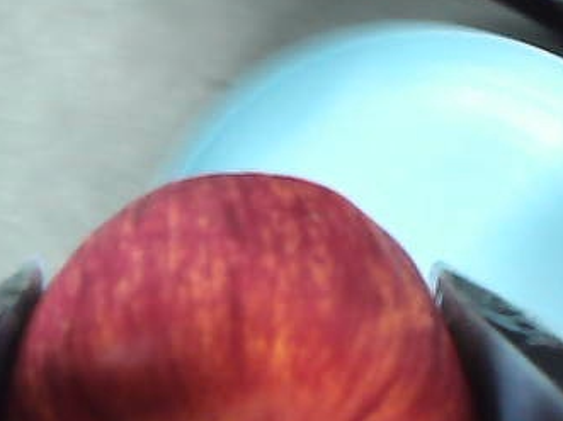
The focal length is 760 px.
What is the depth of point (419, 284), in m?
0.108
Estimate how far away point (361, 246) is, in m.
0.103
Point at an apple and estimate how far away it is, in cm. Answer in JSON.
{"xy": [238, 326], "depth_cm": 9.0}
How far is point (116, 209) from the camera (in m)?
0.327
